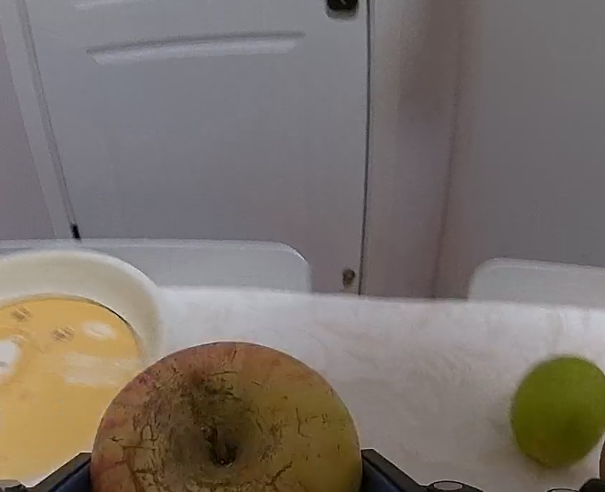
Let me know the depth of the surface at (x=130, y=186). (in m)
Answer: approximately 1.287 meters
The surface at (x=130, y=186) from the surface at (x=323, y=228), distance? (in m)
Answer: approximately 0.490 meters
Tell me the distance from the viewpoint to the surface at (x=323, y=228). (in m)
Answer: approximately 1.324 meters
If I'm looking through this camera, how far away is the surface at (x=518, y=267)? (in m)
Answer: approximately 0.320 meters
Checking: how far is the surface at (x=217, y=132) from my camera right now? (in m)
Answer: approximately 1.203 meters
Which is the closer of the two, the surface at (x=194, y=258) or the surface at (x=336, y=54)?
Answer: the surface at (x=194, y=258)
